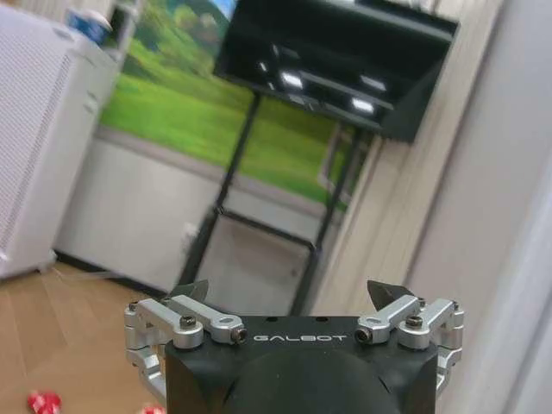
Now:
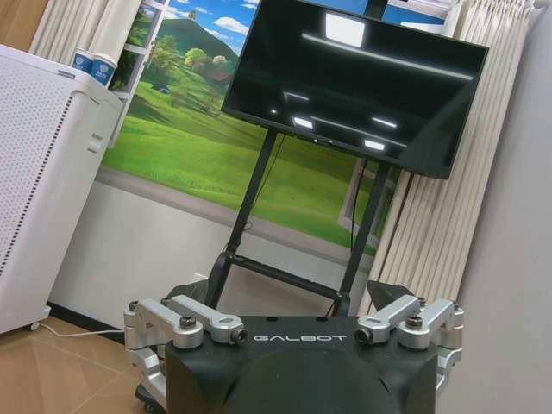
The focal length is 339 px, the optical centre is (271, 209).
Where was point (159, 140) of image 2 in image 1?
[151, 99]
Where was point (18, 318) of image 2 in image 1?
[28, 262]
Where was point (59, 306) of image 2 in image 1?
[64, 252]
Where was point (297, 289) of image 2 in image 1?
[277, 240]
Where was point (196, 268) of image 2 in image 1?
[186, 219]
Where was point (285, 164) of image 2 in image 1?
[268, 125]
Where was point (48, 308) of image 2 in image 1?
[54, 253]
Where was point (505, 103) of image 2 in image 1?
[473, 75]
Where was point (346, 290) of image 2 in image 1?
[318, 240]
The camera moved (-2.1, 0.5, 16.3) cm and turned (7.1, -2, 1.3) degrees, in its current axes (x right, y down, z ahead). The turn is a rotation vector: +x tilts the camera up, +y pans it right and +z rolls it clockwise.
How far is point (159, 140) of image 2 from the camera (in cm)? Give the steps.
Match in image 1: (151, 99)
Lens distortion: small
Without the rotation = (151, 99) rotated by (-7.1, 2, -1.3) degrees = (166, 147)
Disparity in x = 166 - 159 = 7 px, too small to triangulate
Depth: about 168.2 cm
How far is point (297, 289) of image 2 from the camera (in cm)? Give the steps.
Match in image 1: (277, 240)
Lens distortion: small
Without the rotation = (277, 240) rotated by (-7.1, 2, -1.3) degrees = (290, 283)
Disparity in x = 290 - 297 = -7 px, too small to triangulate
Depth: about 157.7 cm
